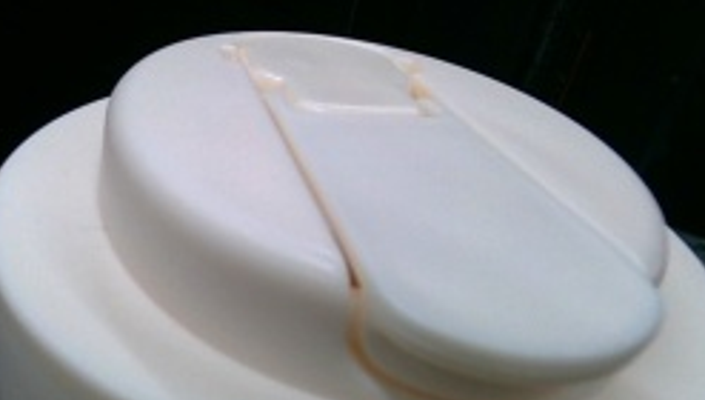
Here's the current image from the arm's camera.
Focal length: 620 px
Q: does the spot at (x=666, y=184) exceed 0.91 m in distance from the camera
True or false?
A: true
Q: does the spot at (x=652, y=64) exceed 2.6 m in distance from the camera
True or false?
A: false
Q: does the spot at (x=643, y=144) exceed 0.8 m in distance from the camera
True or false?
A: true
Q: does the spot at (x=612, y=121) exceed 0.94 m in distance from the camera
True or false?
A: true
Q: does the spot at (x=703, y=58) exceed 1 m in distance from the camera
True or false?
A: true
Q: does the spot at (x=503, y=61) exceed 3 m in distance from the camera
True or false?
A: false
